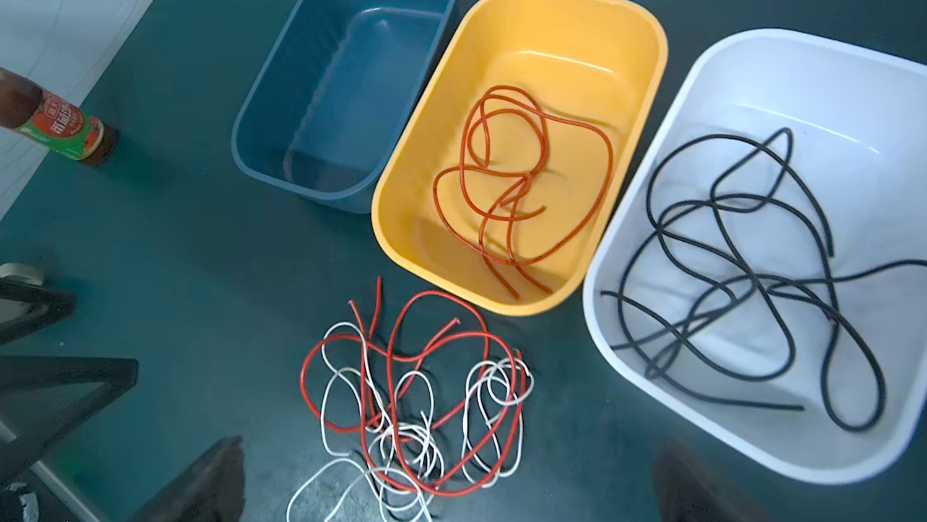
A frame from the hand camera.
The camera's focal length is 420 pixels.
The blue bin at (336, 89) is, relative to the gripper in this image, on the left.
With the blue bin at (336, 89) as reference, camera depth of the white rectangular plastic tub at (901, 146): closer.
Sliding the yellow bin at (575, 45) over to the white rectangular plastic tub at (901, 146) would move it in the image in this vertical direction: down.
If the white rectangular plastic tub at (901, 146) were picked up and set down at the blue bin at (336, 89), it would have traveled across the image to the left.
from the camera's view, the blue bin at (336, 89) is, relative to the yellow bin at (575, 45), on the left.
